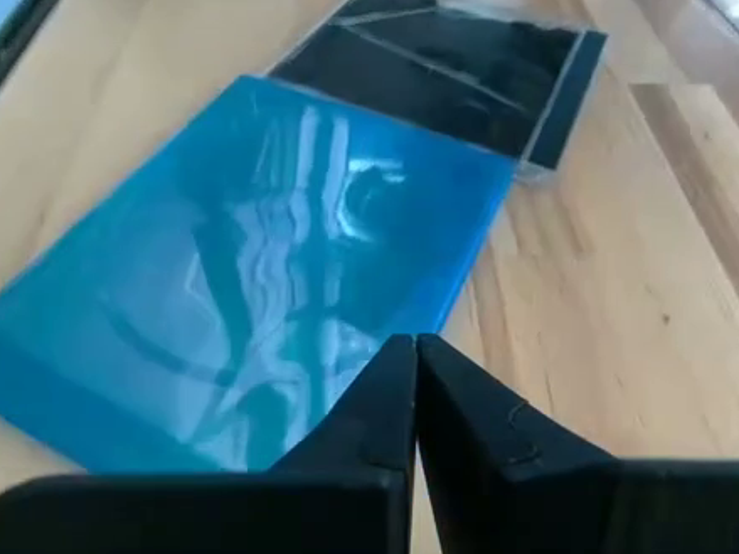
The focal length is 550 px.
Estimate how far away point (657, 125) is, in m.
0.26
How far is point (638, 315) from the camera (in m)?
0.19
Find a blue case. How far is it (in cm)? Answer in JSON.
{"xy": [177, 340], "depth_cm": 17.5}
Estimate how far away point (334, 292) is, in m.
0.19
